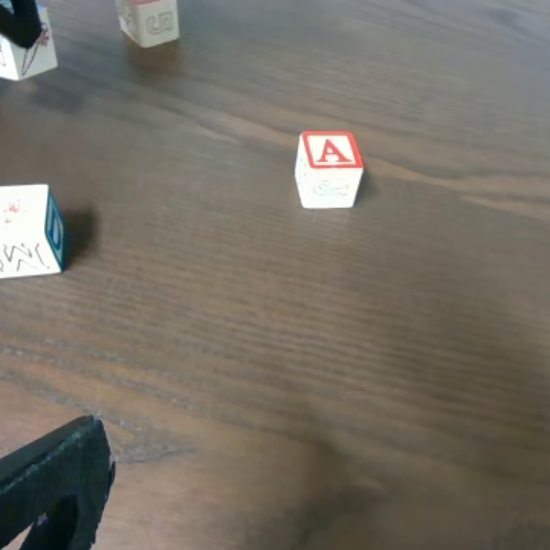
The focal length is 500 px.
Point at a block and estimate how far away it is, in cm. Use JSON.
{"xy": [12, 236], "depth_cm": 20.2}
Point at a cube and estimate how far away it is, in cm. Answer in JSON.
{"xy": [327, 159], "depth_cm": 25.8}
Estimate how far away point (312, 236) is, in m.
0.27
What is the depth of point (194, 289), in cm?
23.4
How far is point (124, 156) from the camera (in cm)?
27.5
